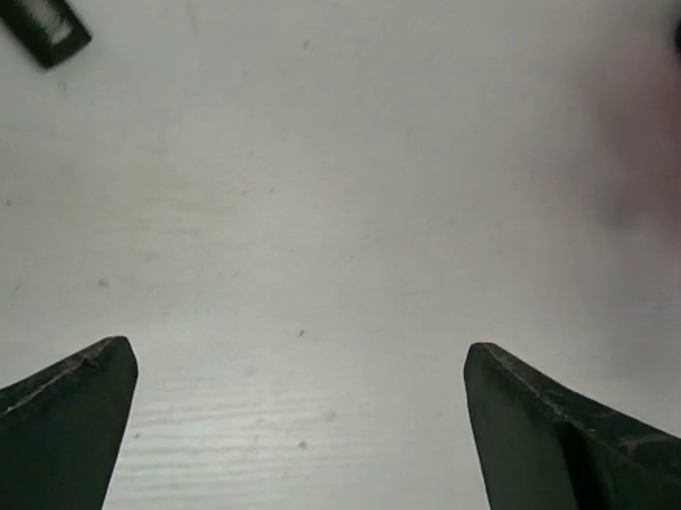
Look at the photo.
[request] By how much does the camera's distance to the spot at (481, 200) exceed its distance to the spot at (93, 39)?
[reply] approximately 0.09m
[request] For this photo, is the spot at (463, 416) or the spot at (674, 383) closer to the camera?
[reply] the spot at (463, 416)
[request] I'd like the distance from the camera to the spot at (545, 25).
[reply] approximately 0.37m
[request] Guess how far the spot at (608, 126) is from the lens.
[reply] approximately 0.39m
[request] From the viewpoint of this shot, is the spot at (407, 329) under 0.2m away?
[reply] no
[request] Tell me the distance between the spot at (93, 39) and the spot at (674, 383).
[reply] approximately 0.42m
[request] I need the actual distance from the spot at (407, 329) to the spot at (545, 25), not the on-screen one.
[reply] approximately 0.20m
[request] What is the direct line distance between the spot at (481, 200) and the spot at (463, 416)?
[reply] approximately 0.12m
